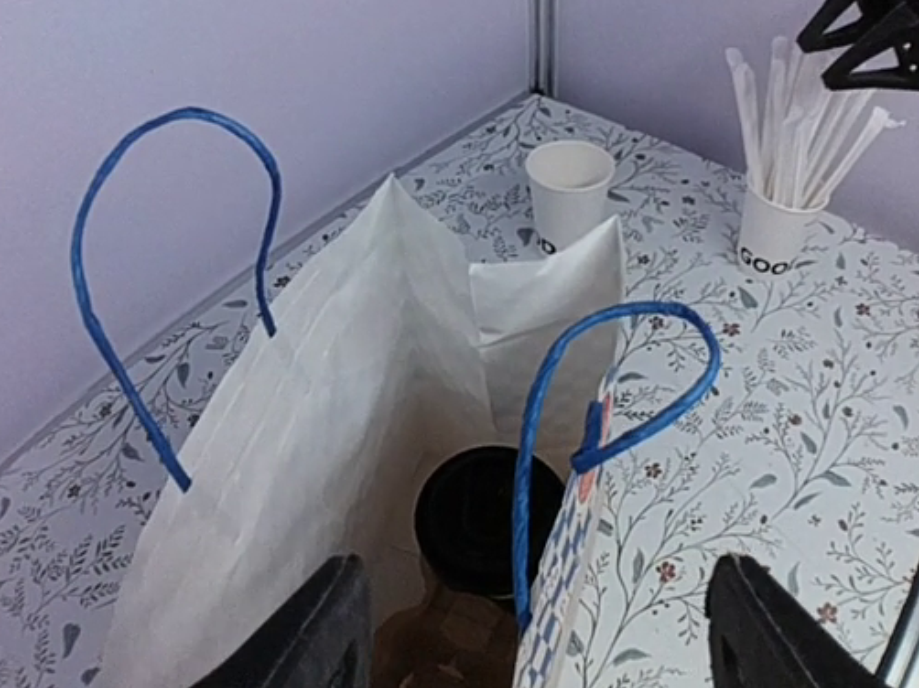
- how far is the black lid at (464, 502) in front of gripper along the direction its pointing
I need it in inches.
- About 7 inches.
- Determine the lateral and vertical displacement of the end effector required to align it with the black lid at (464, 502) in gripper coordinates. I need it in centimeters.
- Left 4 centimeters, down 17 centimeters.
